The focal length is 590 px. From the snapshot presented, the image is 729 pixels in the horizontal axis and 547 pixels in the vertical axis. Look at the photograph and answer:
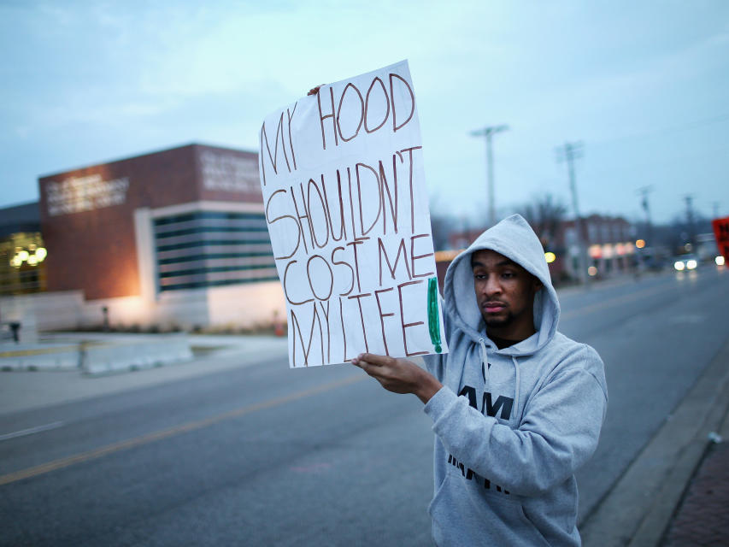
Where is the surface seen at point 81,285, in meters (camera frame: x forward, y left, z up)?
(32.88, 15.60, -0.68)

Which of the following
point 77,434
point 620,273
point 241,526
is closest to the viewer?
point 241,526

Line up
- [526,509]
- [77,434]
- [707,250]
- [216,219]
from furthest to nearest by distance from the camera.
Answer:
[707,250] → [216,219] → [77,434] → [526,509]

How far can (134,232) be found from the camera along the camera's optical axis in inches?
1205

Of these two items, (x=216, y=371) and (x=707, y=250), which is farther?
(x=707, y=250)

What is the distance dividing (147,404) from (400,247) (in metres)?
9.65

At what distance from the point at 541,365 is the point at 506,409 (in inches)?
7.5

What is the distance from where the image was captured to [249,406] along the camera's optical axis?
9640mm

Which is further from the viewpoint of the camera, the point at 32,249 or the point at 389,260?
the point at 32,249

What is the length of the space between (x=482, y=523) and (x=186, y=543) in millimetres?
3343

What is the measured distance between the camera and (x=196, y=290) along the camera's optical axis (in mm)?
28477

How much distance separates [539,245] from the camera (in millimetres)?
2167

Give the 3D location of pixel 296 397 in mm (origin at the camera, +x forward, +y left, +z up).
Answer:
(10127, 1168, -2129)

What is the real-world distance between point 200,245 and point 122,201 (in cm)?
594

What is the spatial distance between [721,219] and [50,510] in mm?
9155

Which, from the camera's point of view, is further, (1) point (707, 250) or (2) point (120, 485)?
(1) point (707, 250)

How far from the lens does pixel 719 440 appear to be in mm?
6227

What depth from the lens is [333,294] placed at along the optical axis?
2.25m

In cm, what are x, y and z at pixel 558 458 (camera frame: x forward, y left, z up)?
(176, -58, -56)

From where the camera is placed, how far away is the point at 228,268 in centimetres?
2962

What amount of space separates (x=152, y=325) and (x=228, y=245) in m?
5.26

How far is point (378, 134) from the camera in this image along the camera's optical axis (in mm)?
2163

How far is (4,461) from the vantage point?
7.27m
